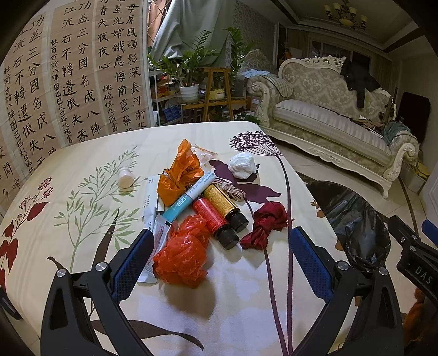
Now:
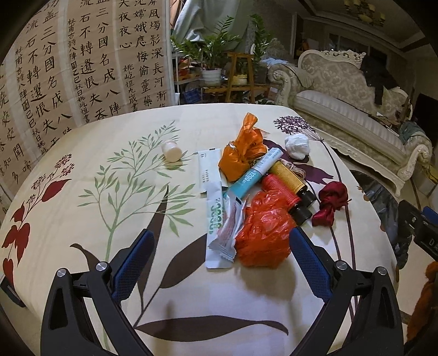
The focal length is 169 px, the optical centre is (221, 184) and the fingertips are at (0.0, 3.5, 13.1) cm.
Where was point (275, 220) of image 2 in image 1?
[181, 245]
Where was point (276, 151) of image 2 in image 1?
[209, 174]
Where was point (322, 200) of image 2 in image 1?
[255, 222]
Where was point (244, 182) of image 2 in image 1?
[176, 207]
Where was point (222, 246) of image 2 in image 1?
[146, 264]
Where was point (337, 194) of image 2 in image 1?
[273, 215]
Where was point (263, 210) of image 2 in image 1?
[181, 235]
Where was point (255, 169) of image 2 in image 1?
[186, 194]
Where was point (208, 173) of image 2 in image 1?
[149, 198]
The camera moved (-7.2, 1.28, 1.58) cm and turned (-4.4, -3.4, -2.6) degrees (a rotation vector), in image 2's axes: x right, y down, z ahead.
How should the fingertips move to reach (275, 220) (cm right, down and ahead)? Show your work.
In image 1: (181, 245)
Lens distortion: too large to triangulate
Depth by eye: about 12.7 cm
Right of the camera: about 4.3 cm
Down from the camera: about 2.9 cm
Offset = (right, down, depth) - fingertips = (4.3, 2.9, 12.7) - (0.0, 3.5, 13.1) = (4.3, -0.6, -0.4) cm
Between the fingers? maybe
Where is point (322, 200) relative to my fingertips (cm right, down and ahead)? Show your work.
In image 1: (255, 222)
Lens distortion: too large to triangulate
Depth by eye: about 17.2 cm
Right of the camera: about 12.0 cm
Down from the camera: about 1.9 cm
Offset = (right, down, depth) - fingertips = (12.0, 1.9, 17.2) - (0.0, 3.5, 13.1) = (12.0, -1.6, 4.1) cm
Between the fingers? no
